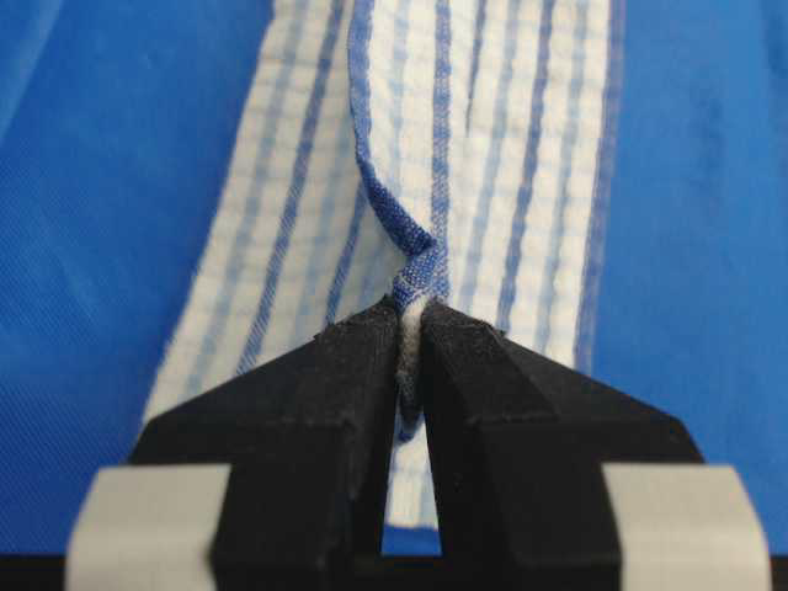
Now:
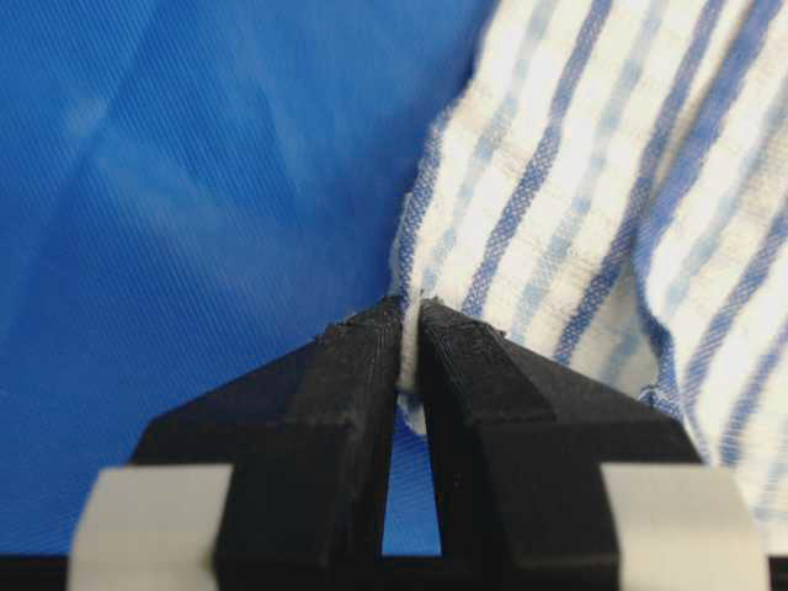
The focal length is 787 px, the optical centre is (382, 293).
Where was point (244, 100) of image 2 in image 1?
[42, 265]
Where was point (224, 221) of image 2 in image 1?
[33, 353]
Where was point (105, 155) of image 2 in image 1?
out of view
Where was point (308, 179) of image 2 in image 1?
[98, 310]
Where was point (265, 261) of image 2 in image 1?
[69, 377]
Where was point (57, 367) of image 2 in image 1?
out of view
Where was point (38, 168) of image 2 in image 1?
out of view
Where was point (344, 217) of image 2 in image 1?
[129, 332]
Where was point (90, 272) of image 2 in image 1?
out of view
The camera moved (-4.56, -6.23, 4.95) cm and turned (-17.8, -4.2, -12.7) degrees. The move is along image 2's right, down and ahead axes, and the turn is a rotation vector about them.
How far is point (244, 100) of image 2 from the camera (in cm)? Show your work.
Same point in image 1: (42, 265)
Lens distortion: small
Without the rotation = (42, 265) rotated by (17.8, 4.2, 12.7) degrees = (128, -58)
Parallax in y = -58 − 100 = -158 px
Pixels from centre = -58 − 293 = -351 px
Depth = (focal length × move down − pixels from centre × move ahead) ÷ parallax = (787 × (-6.23) − (-351) × 4.95) ÷ (-158) = (-4903.01 − (-1737.45)) ÷ (-158) = -3165.56 ÷ (-158) = 20.0 cm
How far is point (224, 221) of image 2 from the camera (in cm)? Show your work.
Same point in image 1: (33, 353)
Lens distortion: small
Without the rotation = (33, 353) rotated by (17.8, 4.2, 12.7) degrees = (110, 35)
Parallax in y = 35 − 221 = -186 px
Pixels from centre = 35 − 293 = -258 px
Depth = (focal length × move down − pixels from centre × move ahead) ÷ parallax = (787 × (-6.23) − (-258) × 4.95) ÷ (-186) = (-4903.01 − (-1277.1)) ÷ (-186) = -3625.91 ÷ (-186) = 19.5 cm
